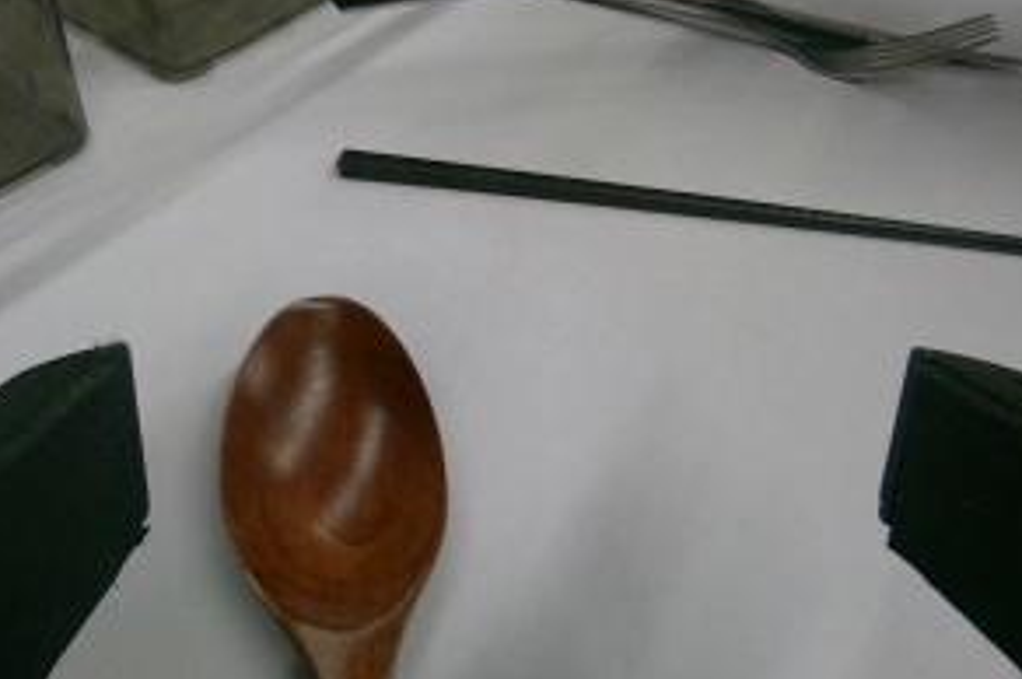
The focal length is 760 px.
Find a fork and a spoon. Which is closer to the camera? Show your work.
Fork: pixel (820, 54), depth ≈ 27.7 cm
Spoon: pixel (337, 481), depth ≈ 14.5 cm
Depths: 14.5 < 27.7
Closer to the camera: spoon
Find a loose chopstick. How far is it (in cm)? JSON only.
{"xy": [733, 211], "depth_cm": 21.8}
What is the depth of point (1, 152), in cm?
18.4
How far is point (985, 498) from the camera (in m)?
0.07
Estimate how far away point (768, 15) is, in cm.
28.8
